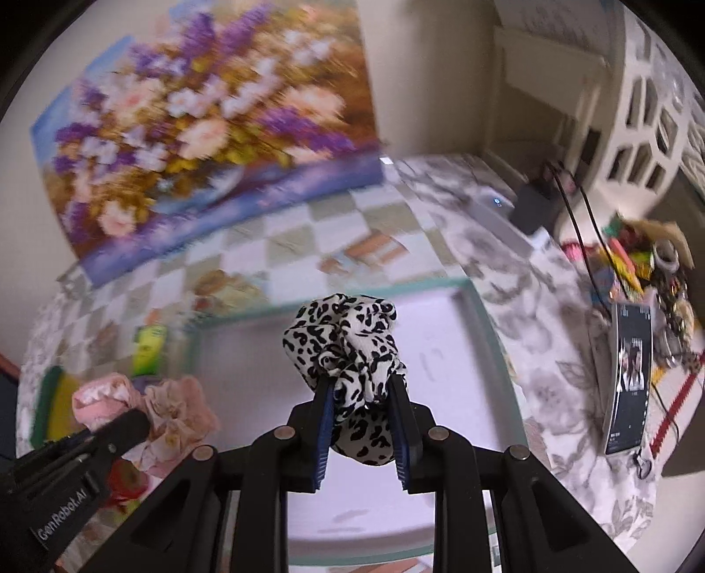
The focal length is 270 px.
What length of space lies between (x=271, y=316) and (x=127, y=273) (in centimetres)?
35.6

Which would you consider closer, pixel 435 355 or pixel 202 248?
pixel 435 355

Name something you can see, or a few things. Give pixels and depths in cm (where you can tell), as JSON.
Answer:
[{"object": "leopard-print scrunchie", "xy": [348, 344], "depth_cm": 11.3}, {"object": "phone", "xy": [630, 384]}]

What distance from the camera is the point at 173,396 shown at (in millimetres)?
139

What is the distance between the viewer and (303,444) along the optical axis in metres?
0.075

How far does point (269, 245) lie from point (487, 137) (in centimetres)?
47.9

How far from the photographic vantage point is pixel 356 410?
0.107 meters

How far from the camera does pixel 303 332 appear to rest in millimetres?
126

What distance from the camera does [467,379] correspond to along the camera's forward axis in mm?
229

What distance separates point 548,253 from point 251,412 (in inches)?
16.05

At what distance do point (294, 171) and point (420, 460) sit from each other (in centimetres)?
38.1

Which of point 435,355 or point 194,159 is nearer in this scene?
point 435,355

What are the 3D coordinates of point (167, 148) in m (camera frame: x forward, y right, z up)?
(0.263, -0.270, 0.231)

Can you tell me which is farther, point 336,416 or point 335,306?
point 335,306

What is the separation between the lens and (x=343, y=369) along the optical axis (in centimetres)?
10.9

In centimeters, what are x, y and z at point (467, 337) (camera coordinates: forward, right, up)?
(25.0, 10.9, -2.7)

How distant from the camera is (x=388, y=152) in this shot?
1.390ft

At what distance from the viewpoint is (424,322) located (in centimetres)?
26.2
